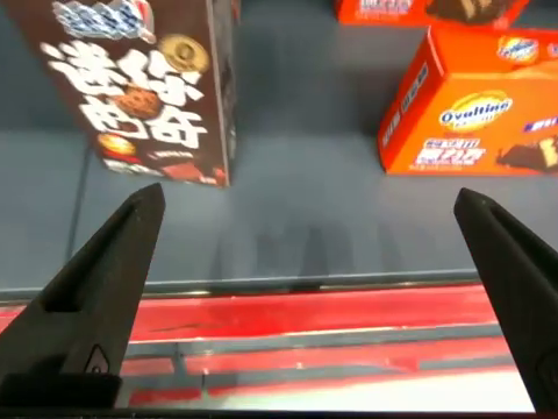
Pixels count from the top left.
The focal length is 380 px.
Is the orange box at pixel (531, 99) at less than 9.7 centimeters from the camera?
no
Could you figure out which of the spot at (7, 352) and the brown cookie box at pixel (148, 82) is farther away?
the brown cookie box at pixel (148, 82)
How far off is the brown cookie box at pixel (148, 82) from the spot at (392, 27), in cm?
26.0 centimeters
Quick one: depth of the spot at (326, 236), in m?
0.258 meters
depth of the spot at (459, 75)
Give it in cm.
19.6 centimeters
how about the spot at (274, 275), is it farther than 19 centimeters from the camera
yes
